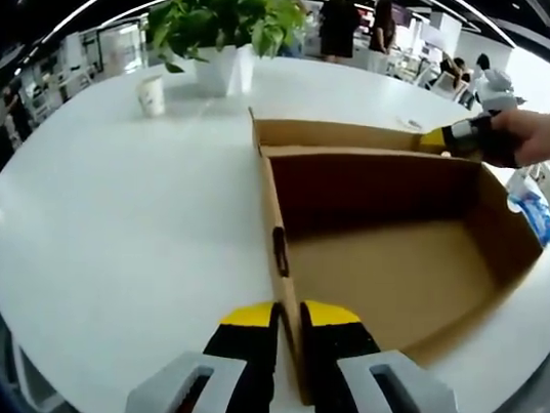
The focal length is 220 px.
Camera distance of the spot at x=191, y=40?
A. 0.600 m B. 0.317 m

B

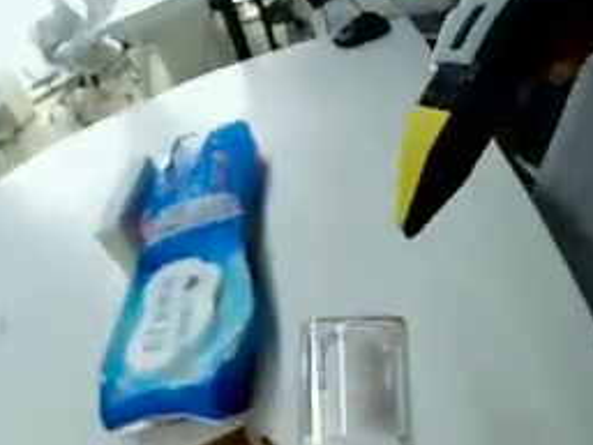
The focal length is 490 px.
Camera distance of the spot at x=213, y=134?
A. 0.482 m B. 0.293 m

A

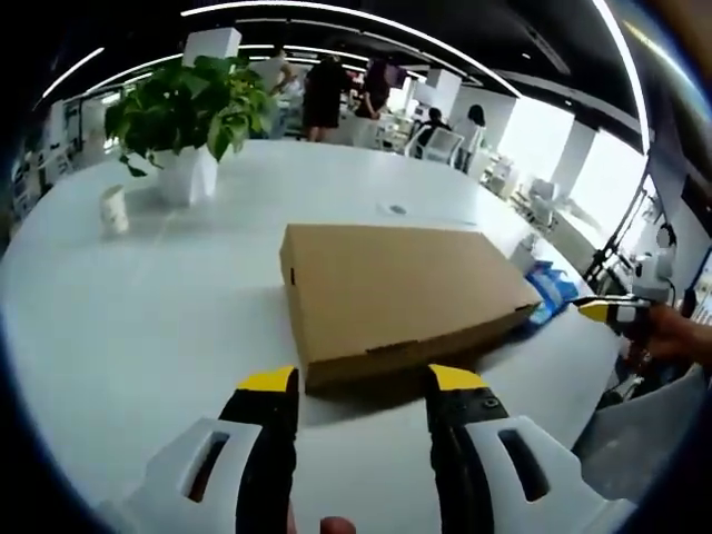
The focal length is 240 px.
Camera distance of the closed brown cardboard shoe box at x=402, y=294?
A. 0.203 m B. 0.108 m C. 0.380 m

A

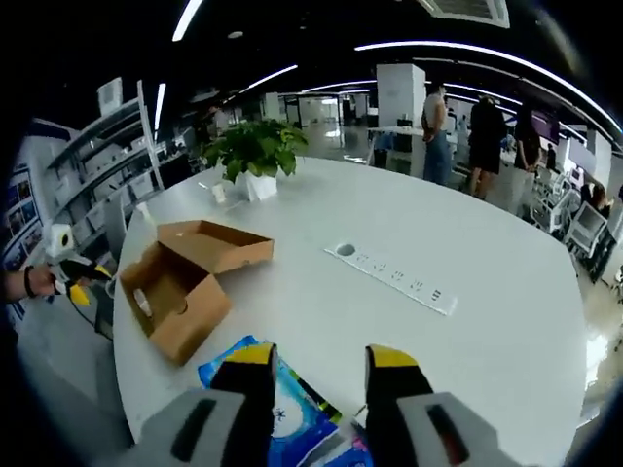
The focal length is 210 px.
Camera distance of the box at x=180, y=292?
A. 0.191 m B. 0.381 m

B

